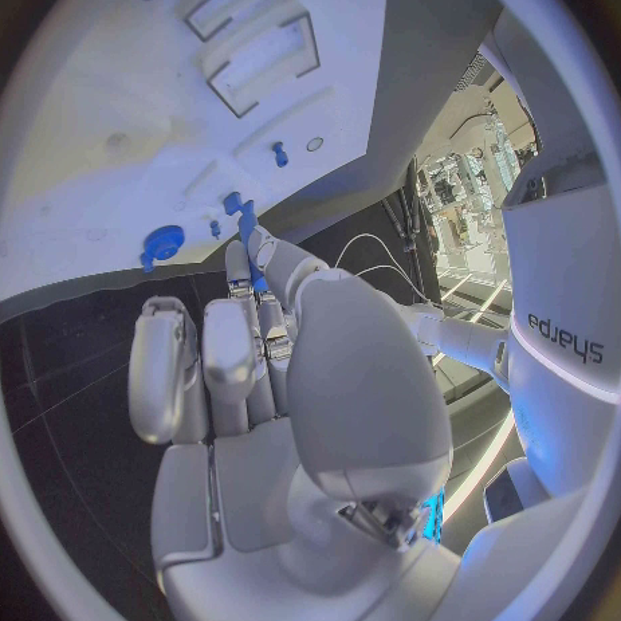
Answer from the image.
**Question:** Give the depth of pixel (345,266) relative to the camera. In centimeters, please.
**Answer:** approx. 68.6 centimeters

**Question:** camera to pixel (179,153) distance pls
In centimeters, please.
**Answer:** approx. 10.5 centimeters

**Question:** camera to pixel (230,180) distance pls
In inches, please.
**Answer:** approx. 6.9 inches

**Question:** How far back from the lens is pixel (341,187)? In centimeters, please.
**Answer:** approx. 35.9 centimeters

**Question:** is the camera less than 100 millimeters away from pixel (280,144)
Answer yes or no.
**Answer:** no

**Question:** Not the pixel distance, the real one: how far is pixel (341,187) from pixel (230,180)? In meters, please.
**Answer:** approx. 0.262 meters

